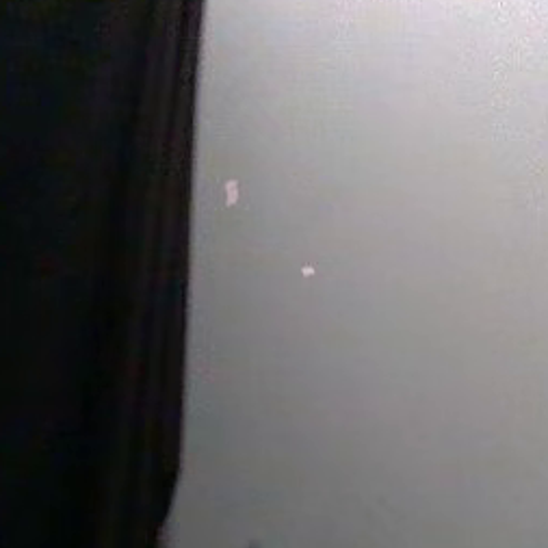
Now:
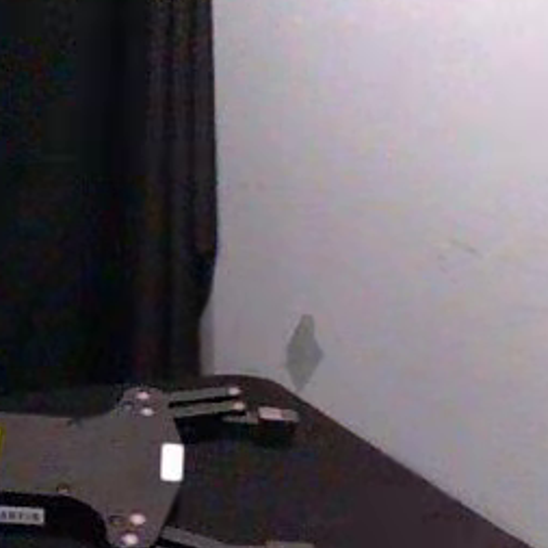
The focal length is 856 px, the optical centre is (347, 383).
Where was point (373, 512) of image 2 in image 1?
out of view
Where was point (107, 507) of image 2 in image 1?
out of view
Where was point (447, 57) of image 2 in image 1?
[378, 348]
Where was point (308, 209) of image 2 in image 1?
[261, 449]
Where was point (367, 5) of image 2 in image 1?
[317, 292]
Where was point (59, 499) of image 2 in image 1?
out of view
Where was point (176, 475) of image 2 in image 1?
out of view
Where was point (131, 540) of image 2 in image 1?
out of view
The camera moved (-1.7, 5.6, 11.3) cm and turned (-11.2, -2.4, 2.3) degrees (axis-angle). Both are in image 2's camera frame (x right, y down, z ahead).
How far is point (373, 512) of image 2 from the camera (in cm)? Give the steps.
In image 1: out of view, so can't triangulate
Estimated depth ≈ 60.5 cm
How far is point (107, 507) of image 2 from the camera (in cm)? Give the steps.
In image 1: out of view, so can't triangulate
Estimated depth ≈ 31.6 cm
